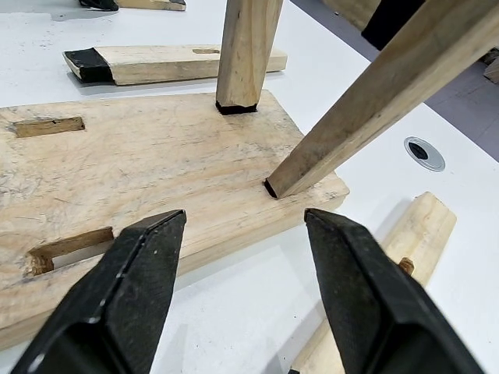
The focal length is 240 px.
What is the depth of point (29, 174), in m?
0.131
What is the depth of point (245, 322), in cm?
14.3
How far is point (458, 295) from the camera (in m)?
0.194
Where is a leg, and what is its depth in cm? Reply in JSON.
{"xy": [250, 26], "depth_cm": 16.0}
